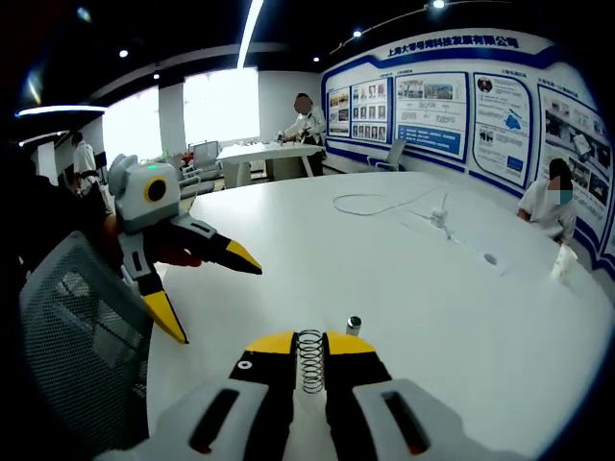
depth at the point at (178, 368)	0.15 metres
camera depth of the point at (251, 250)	0.35 metres
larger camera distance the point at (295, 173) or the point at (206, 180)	the point at (295, 173)
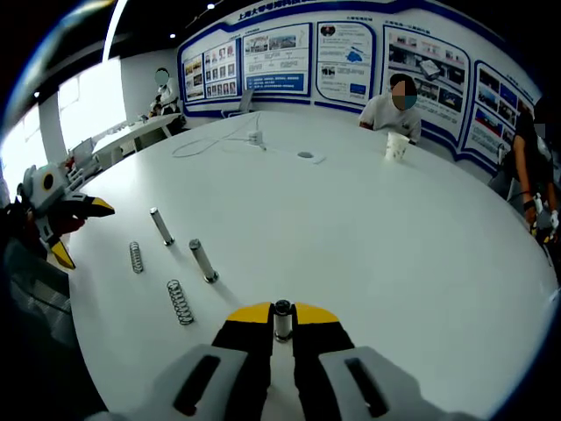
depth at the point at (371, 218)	0.27 metres
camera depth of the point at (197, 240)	0.15 metres
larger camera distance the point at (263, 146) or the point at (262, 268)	the point at (263, 146)
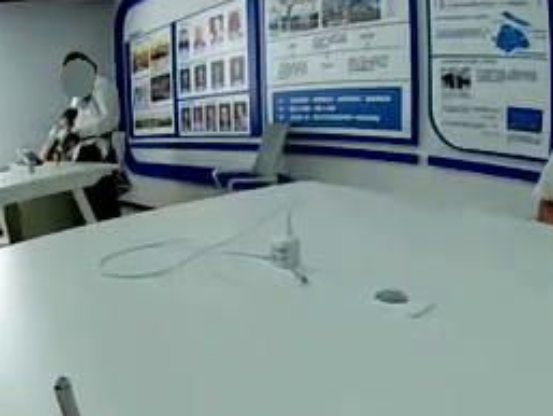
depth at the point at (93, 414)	0.30 metres
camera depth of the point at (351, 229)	0.82 metres
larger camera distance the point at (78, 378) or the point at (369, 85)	the point at (369, 85)
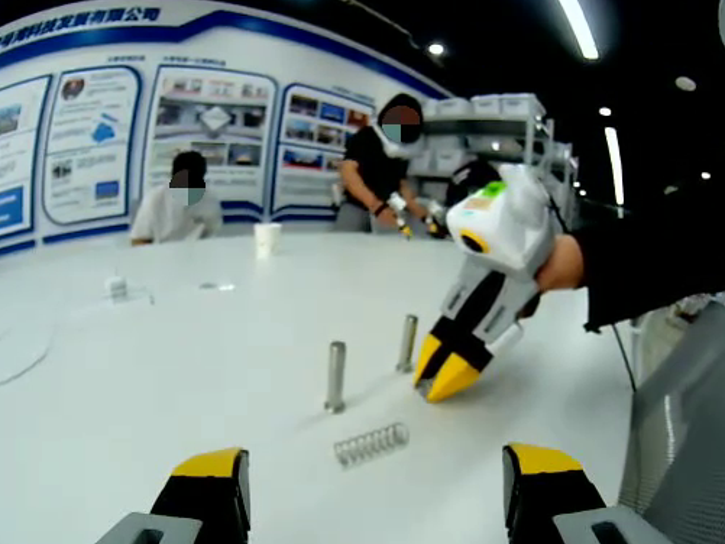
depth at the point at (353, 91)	2.53 metres
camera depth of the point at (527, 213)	0.20 metres
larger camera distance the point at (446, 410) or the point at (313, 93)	the point at (313, 93)
